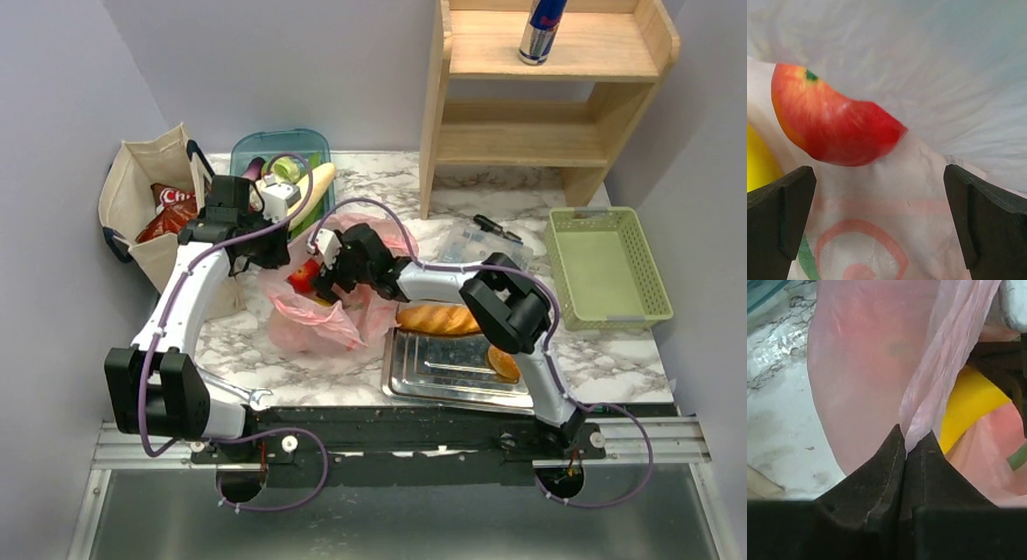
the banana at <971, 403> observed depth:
28 centimeters
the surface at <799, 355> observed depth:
29 centimeters
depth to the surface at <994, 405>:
28 centimeters
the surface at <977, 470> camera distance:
29 centimeters
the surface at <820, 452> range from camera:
31 centimeters
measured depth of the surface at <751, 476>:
31 centimeters
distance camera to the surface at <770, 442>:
31 centimeters
